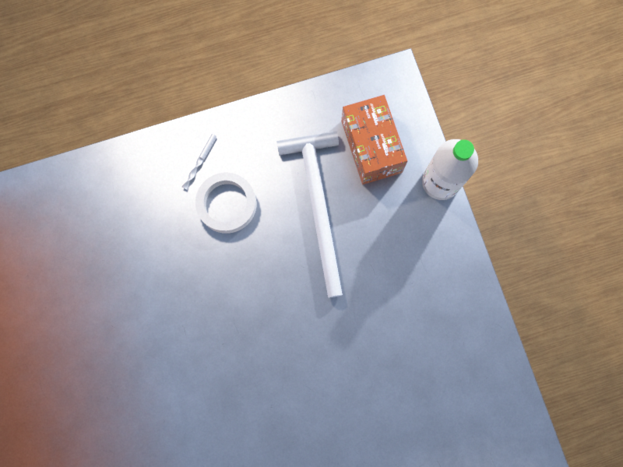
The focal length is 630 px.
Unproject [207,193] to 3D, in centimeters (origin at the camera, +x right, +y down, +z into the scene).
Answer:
(-18.6, -7.2, 113.3)

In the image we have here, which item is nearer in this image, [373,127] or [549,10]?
[373,127]

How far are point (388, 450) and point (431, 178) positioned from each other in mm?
460

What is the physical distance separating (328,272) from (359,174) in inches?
7.43

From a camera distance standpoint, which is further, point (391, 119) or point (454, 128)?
point (454, 128)

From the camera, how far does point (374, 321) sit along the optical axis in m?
1.099

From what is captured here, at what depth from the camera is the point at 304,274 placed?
1115mm

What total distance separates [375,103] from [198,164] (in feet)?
1.098

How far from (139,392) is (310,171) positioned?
0.481m

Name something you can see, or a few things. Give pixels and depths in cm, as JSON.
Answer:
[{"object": "bottle", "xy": [449, 169], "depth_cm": 100.2}, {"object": "hammer", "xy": [318, 199], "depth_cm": 111.5}, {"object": "box", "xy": [373, 139], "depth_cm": 108.8}]

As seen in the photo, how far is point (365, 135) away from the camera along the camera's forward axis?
1.089m

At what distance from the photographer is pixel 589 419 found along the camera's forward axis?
1677 mm

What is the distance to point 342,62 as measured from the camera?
187.6 cm

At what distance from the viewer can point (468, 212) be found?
113.5cm

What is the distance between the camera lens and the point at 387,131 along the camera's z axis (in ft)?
3.577

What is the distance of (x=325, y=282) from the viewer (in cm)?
109.6

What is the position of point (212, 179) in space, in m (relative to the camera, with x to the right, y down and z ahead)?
(-0.176, -0.096, 1.125)
